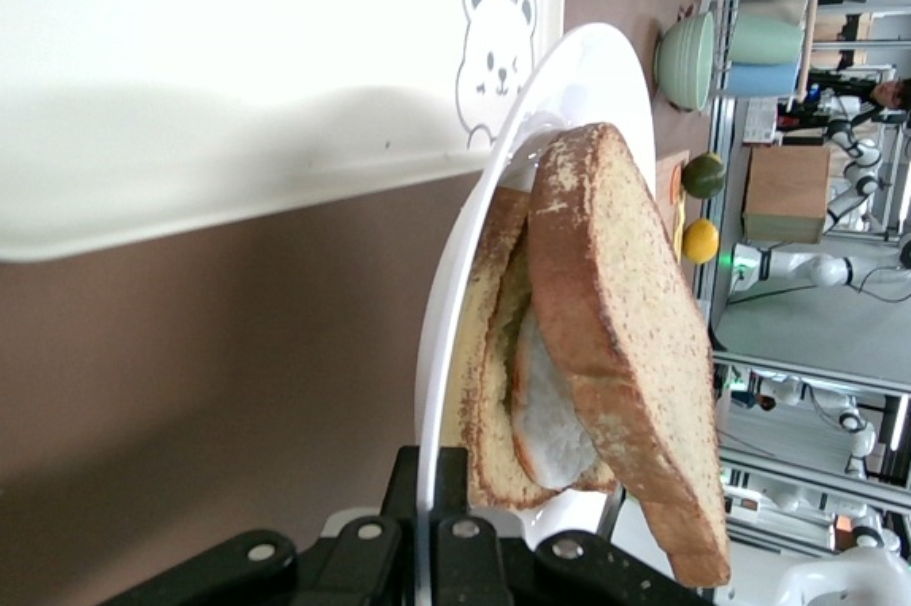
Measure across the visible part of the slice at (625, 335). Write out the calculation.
True span ≈ 15.7 cm
Edges: (549, 149), (727, 580)
Span in pixels = sqrt((727 - 549)^2 + (580 - 149)^2) = 466 px
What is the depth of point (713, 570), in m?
0.204
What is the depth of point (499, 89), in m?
0.367
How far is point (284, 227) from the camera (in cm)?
22.7
